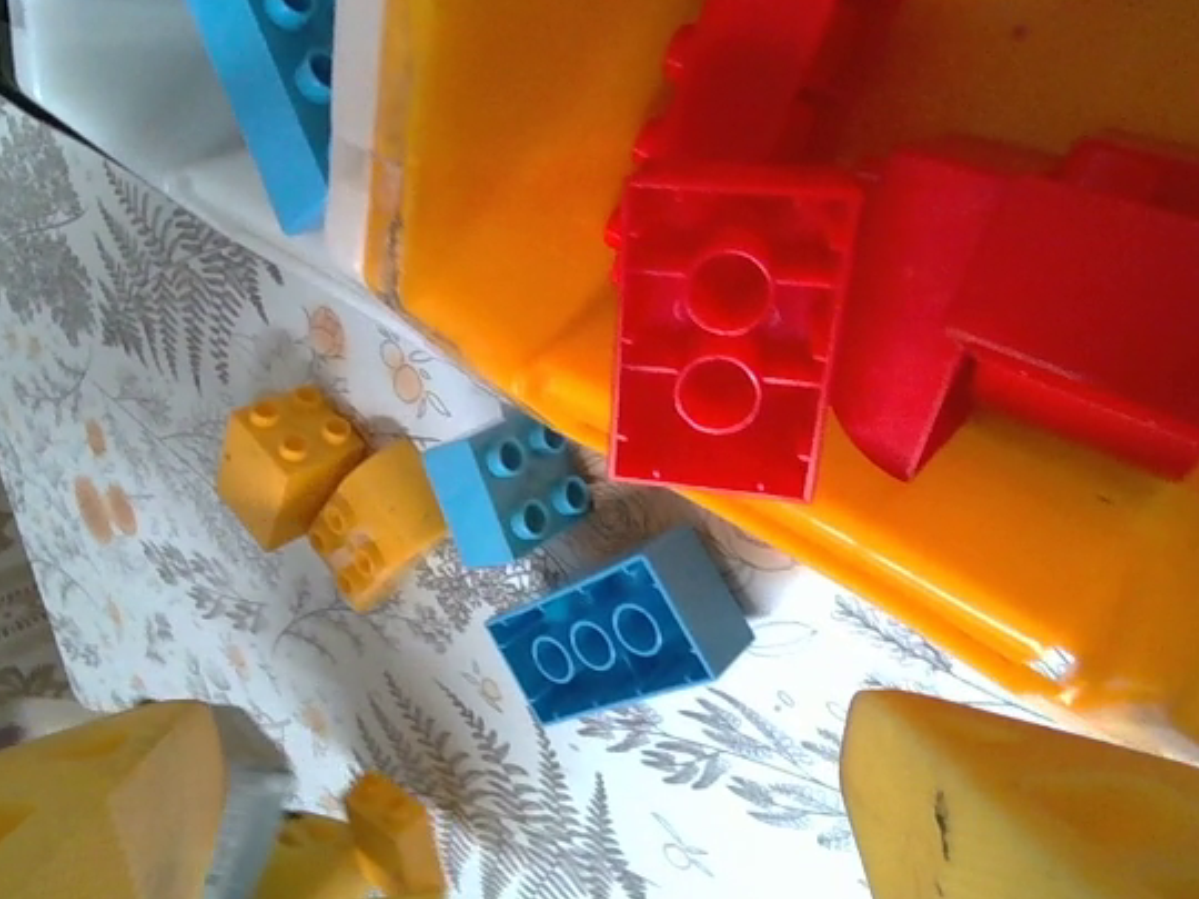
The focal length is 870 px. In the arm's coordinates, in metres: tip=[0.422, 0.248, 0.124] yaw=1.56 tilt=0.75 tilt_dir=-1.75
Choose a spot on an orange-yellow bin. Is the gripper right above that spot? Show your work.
Orange-yellow bin: at (516, 118)
Spot straight below the gripper: (798, 529)
Error right in the picture ≈ -0.038 m
Error up in the picture ≈ 0.063 m
Picture right, in the arm's axes = (cos(yaw), sin(yaw)) = (cos(1.56), sin(1.56)) = (0.011, 1.000)
Picture up, in the arm's axes = (-sin(yaw), cos(yaw)) = (-1.000, 0.011)
Move = error right × picture right + error up × picture up = -0.038 × (0.011, 1.000) + 0.063 × (-1.000, 0.011) = (-0.063, -0.037) m
Goal = tip + move = (0.422, 0.248) + (-0.063, -0.037) = (0.359, 0.211) m
Distance to move = √((-0.063)² + (-0.037)²) = 0.073 m
Lined up (within 0.02 m)? 0.073 ≥ 0.02, so no
